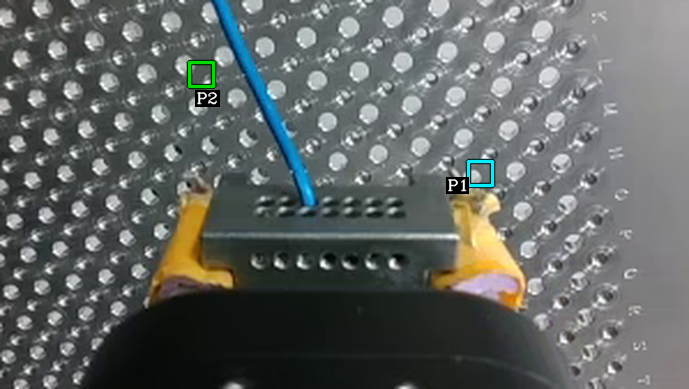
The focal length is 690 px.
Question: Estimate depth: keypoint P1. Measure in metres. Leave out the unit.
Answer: 0.32

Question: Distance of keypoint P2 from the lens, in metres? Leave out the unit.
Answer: 0.32

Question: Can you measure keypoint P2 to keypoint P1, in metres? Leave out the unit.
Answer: 0.14

